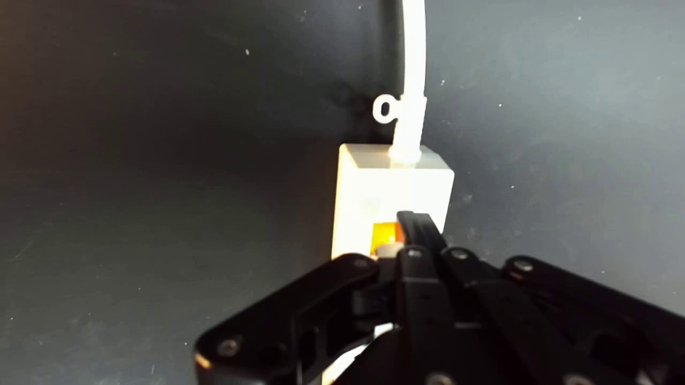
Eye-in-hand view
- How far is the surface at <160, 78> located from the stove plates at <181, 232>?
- I can't find the stove plates in this picture.
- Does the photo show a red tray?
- No
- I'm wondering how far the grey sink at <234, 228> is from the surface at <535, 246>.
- This image doesn't seem to have a grey sink in it.
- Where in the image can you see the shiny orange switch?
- <382, 234>
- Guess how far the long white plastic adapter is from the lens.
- 7.3 inches
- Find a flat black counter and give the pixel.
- <160, 214>
